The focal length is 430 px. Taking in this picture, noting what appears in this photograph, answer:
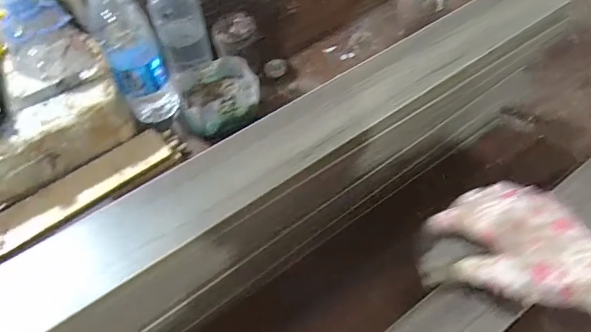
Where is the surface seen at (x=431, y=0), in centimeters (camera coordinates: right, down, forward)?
(20.3, -24.6, 63.3)

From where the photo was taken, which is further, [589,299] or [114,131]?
[114,131]

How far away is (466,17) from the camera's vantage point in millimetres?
381

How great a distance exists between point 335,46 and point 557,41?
0.359 meters

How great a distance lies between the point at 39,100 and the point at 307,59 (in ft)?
1.226

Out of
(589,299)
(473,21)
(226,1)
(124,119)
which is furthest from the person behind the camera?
(226,1)

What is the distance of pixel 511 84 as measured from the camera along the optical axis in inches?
24.90

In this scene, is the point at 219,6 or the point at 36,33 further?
the point at 219,6

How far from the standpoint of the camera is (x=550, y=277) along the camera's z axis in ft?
0.987

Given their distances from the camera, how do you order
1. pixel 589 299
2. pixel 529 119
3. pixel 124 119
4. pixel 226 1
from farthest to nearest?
pixel 226 1 > pixel 529 119 > pixel 124 119 > pixel 589 299

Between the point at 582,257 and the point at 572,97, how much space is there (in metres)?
0.415

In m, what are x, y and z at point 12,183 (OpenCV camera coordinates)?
(-0.325, 0.021, 0.490)

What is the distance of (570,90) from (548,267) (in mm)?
425

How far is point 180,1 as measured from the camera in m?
0.563

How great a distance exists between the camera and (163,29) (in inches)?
22.30

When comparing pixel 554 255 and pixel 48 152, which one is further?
pixel 48 152

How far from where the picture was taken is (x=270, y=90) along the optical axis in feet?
2.120

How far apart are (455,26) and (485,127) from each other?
0.247m

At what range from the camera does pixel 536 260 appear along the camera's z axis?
308 millimetres

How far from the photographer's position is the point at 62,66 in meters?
0.522

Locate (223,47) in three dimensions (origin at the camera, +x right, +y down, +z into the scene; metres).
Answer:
(-0.104, -0.171, 0.613)

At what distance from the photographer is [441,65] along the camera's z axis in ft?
1.247

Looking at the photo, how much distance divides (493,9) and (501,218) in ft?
0.629
